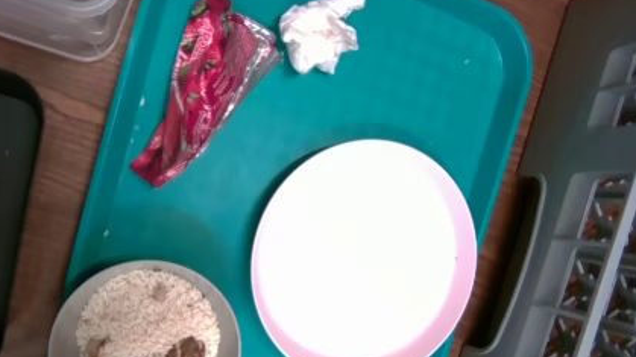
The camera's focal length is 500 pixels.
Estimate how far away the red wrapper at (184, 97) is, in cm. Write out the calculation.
Physical size ≈ 12.5 cm
Edges: (130, 166), (247, 19)
Apparent size = √((247 − 130)² + (166 − 19)²) = 188 px
Distance from the camera = focal length × physical size / apparent size = 500 × 12.5 / 188 = 33.2 cm
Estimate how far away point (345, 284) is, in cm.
38.8
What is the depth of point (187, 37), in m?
0.331
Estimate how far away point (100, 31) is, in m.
0.310
